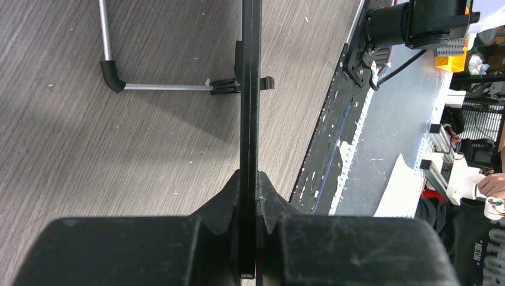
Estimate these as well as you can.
**Question:** Relative to my fingertips, how far to the side is the thin metal rod at [108, 53]?
**Answer:** Left 11.2 centimetres.

**Question:** Along the line the hand is pointing, how far ahead of the fingertips does the thin metal rod at [108, 53] lie?
**Answer:** About 10.4 centimetres.

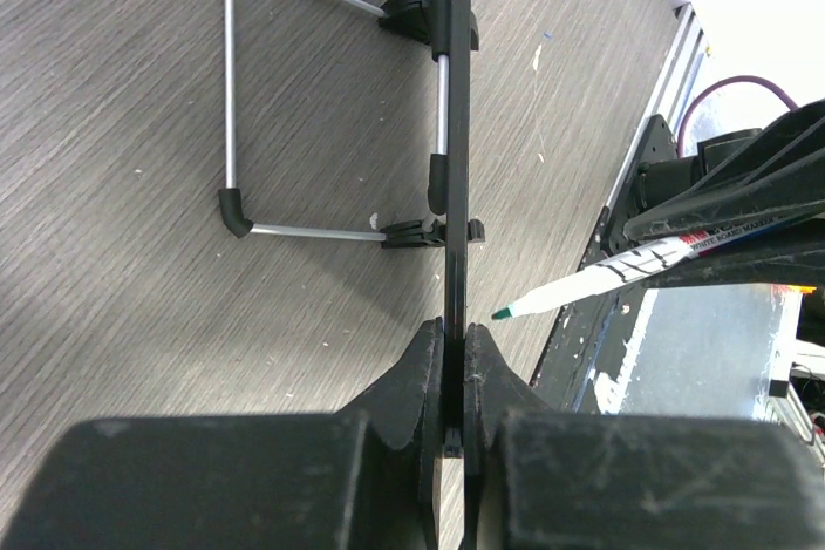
**Question:** Relative to my fingertips, how far to the side is the marker?
**Answer:** Right 6.5 centimetres.

**Question:** Along the line the hand is pointing, how far ahead of the fingertips does the marker lie?
**Answer:** About 2.9 centimetres.

